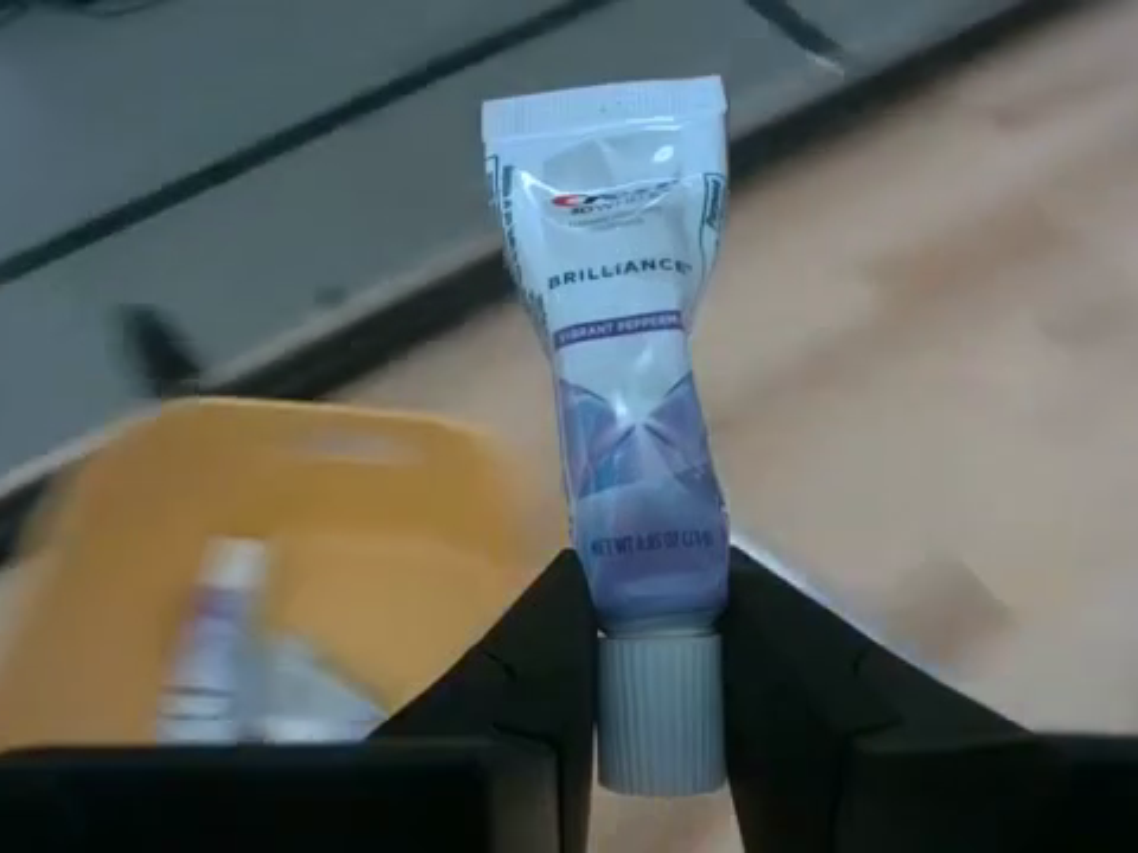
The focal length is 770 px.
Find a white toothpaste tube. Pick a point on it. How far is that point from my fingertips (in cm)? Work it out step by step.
Where the fingertips would meet: at (654, 568), depth ≈ 11.0 cm
White toothpaste tube: at (634, 389), depth ≈ 9.1 cm
Ahead = object depth − fingertip depth = 9.1 − 11.0 = -1.9 cm
Right of the fingertips ≈ -0.4 cm
Down from the fingertips ≈ -2.4 cm
Distance = √(ahead² + right² + down²) = √((-1.9)² + (-0.4)² + (-2.4)²) = 3.1 cm
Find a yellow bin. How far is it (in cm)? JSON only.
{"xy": [333, 534], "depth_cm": 30.2}
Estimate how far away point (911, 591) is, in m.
0.277
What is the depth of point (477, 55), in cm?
177.9
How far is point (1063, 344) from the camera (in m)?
0.320
